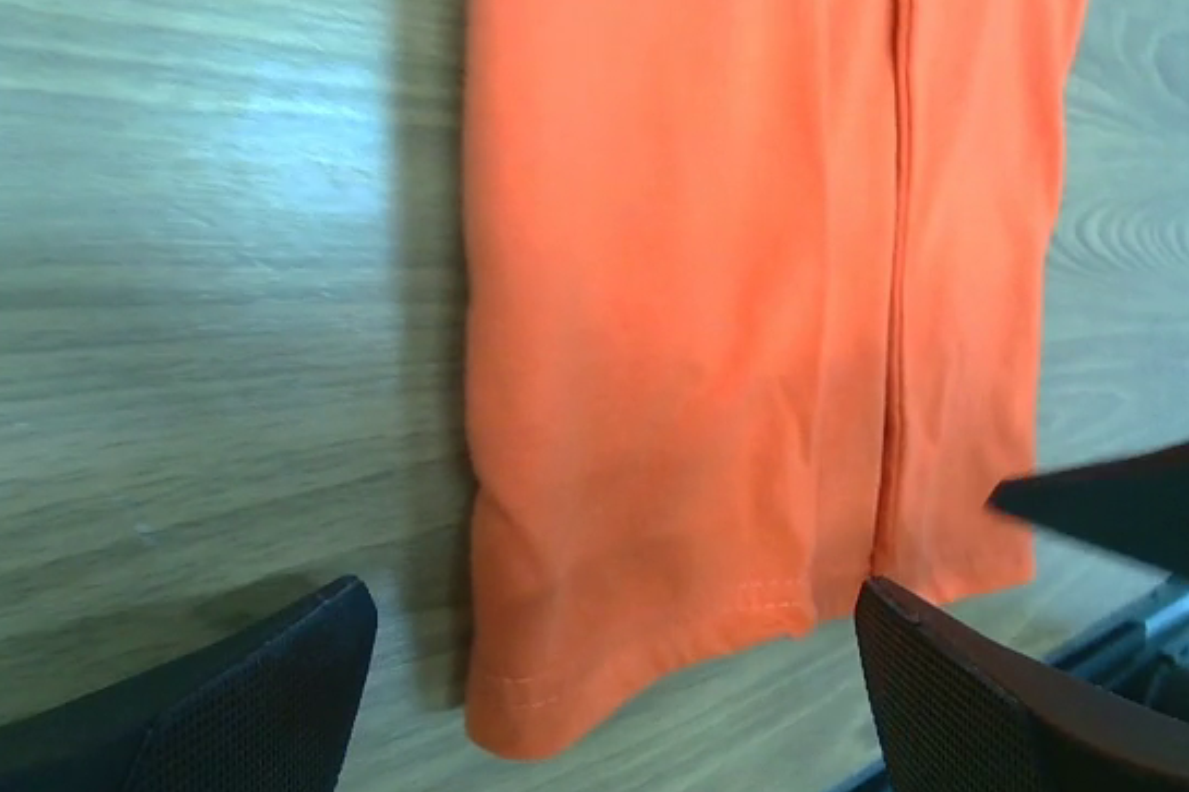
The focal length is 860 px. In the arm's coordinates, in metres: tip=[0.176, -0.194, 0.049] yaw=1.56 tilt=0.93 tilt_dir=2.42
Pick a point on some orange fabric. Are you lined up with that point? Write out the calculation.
Orange fabric: at (762, 180)
Where the gripper would land if lowered straight down: (541, 570)
Error right in the image ≈ 0.071 m
Error up in the image ≈ 0.079 m
Image right, in the arm's axes = (cos(yaw), sin(yaw)) = (cos(1.56), sin(1.56)) = (0.011, 1.000)
Image up, in the arm's axes = (-sin(yaw), cos(yaw)) = (-1.000, 0.011)
Move = error right × image right + error up × image up = 0.071 × (0.011, 1.000) + 0.079 × (-1.000, 0.011) = (-0.078, 0.072) m
Goal = tip + move = (0.176, -0.194) + (-0.078, 0.072) = (0.098, -0.122) m
Distance to move = √((-0.078)² + 0.072²) = 0.106 m
Lined up (within 0.02 m)? 0.106 ≥ 0.02, so no
